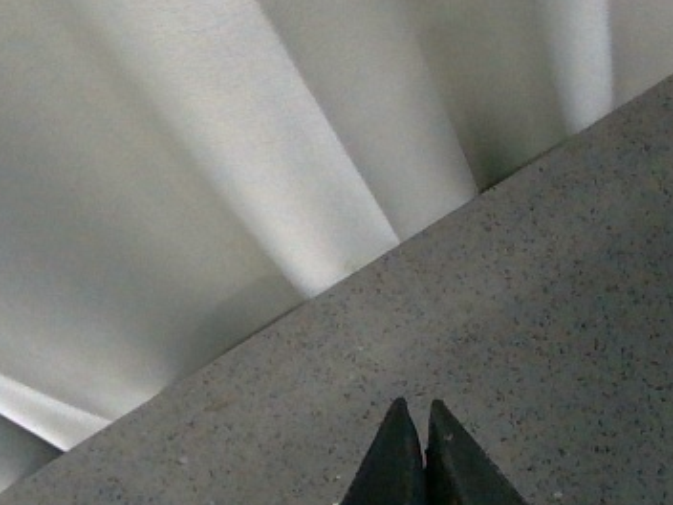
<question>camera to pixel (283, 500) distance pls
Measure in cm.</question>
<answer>Around 36.0cm</answer>
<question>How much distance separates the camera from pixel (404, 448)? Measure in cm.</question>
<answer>Around 8.6cm</answer>
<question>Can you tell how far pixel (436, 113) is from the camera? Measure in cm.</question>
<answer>Around 36.4cm</answer>
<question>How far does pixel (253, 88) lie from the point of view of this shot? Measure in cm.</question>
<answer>Around 30.1cm</answer>
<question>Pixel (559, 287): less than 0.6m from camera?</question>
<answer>Yes</answer>
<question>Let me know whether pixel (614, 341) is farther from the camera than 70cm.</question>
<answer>No</answer>
